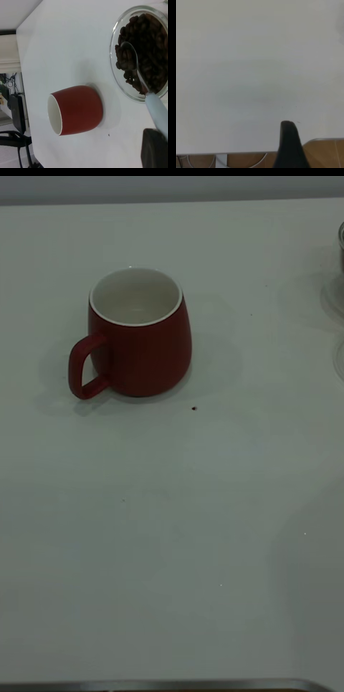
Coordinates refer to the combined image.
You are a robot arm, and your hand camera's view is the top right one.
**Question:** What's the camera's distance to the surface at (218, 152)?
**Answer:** ~456 millimeters.

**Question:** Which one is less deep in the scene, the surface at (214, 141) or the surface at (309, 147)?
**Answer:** The surface at (214, 141).

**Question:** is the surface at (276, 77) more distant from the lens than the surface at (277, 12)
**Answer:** No.

